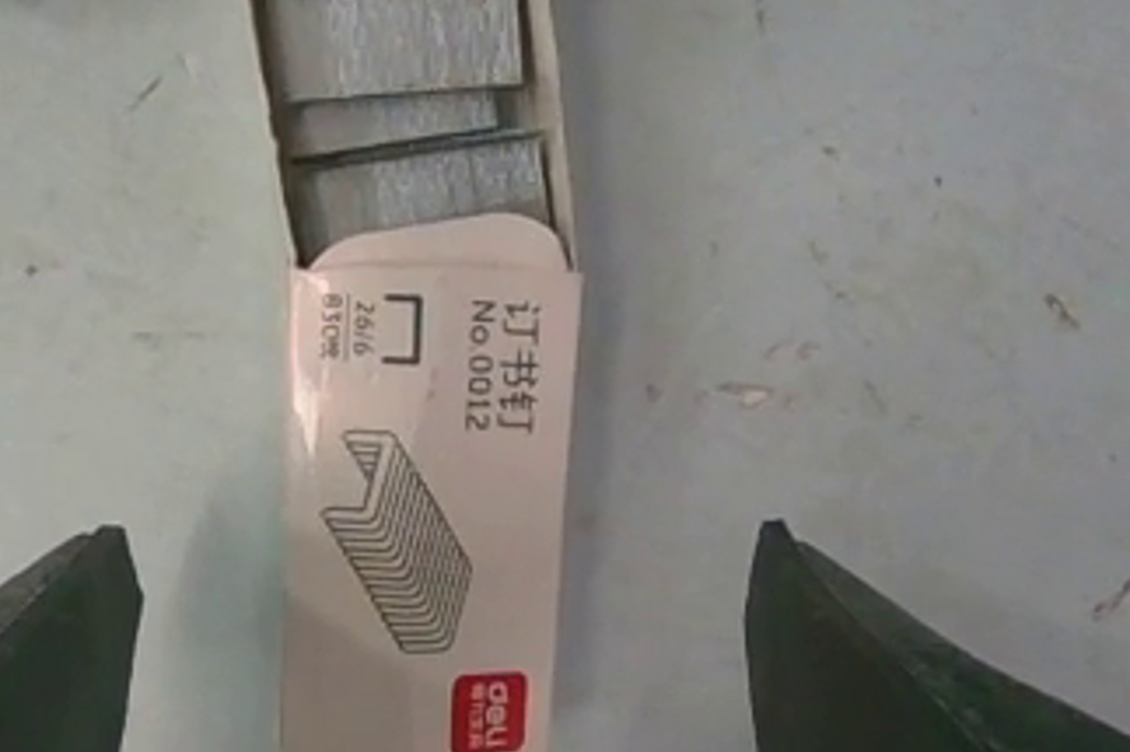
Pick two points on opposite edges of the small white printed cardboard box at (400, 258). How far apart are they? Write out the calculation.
True size ≈ 2.7 cm
Edges: (300, 265), (573, 248)
Apparent size = √((573 − 300)² + (265 − 248)²) = 274 px
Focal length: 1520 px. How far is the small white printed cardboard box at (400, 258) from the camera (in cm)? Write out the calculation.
Depth = focal length × true size / apparent size = 1520 × 2.7 / 274 = 15.0 cm
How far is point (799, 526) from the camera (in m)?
0.180
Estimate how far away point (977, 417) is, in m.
0.180
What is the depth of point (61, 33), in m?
0.159
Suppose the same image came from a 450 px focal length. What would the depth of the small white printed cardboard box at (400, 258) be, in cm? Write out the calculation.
Depth = focal length × true size / apparent size = 450 × 2.7 / 274 = 4.4 cm
